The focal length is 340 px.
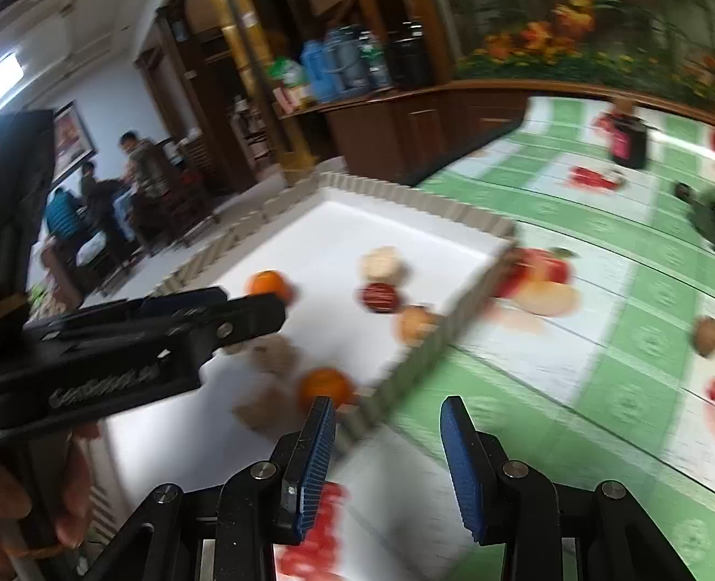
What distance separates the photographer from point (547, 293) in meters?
0.194

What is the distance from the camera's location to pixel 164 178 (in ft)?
7.933

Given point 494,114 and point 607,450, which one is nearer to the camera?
point 607,450

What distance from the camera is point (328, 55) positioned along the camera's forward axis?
4.068 feet

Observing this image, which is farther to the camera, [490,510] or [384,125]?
[384,125]

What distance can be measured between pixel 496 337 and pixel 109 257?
13.047ft

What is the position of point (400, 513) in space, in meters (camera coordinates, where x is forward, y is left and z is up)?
(0.124, -0.018, -0.099)

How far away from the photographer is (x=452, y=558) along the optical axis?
0.101 m

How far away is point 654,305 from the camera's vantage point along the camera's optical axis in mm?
154

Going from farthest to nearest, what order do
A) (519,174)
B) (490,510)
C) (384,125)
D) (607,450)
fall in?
(384,125) > (519,174) > (607,450) > (490,510)

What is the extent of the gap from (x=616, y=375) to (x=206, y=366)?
0.269m

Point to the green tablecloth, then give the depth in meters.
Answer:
(570, 349), 0.159 meters

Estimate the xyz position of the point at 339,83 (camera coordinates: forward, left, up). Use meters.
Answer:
(1.335, 0.100, 0.957)

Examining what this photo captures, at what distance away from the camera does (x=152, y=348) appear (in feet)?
0.246

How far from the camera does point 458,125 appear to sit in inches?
48.47

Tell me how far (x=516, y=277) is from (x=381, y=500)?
0.167 metres

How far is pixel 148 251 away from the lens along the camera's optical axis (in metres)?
3.009

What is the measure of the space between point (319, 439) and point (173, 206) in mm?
3102
